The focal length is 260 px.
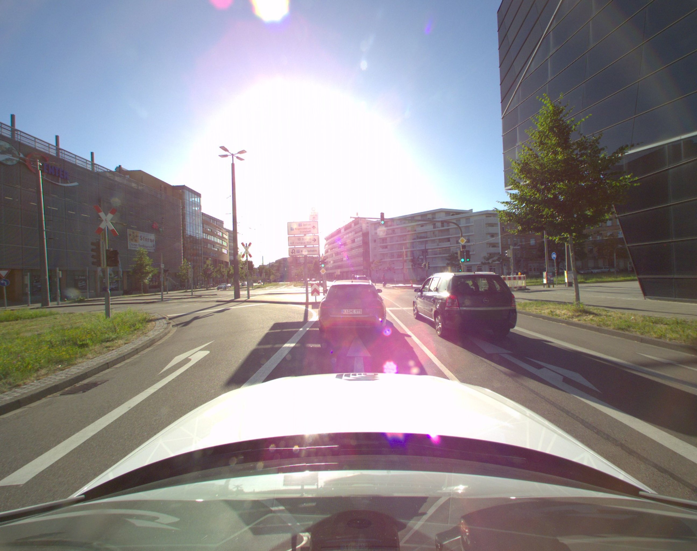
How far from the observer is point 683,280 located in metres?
9.48

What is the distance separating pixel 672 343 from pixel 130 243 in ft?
232

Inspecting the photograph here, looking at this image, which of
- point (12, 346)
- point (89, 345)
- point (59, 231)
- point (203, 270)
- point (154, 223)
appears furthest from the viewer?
point (203, 270)

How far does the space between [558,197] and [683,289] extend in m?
5.67

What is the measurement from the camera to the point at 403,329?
24.3 ft

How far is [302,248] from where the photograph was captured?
1671 centimetres

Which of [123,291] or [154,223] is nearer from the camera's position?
[123,291]

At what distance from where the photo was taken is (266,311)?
12139mm

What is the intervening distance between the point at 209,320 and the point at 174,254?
223 feet

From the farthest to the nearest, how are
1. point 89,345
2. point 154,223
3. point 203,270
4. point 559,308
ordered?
point 203,270, point 154,223, point 559,308, point 89,345

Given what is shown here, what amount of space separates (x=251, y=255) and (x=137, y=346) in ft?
50.1

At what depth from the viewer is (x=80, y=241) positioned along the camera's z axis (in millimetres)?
43643

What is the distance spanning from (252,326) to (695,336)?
36.1ft

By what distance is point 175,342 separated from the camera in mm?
6996

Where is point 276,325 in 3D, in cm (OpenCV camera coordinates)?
(-250, 168, 853)

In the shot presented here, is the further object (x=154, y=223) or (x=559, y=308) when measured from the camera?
(x=154, y=223)

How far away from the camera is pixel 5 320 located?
13.6 metres

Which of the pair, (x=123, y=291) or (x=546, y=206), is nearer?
(x=546, y=206)

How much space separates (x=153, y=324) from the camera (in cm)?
939

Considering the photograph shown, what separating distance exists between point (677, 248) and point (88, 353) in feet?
60.1

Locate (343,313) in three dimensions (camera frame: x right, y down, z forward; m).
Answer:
(-0.24, 0.95, 6.36)

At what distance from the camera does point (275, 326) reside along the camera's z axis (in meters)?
8.41

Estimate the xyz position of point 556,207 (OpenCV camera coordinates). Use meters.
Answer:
(6.68, -2.15, 8.59)
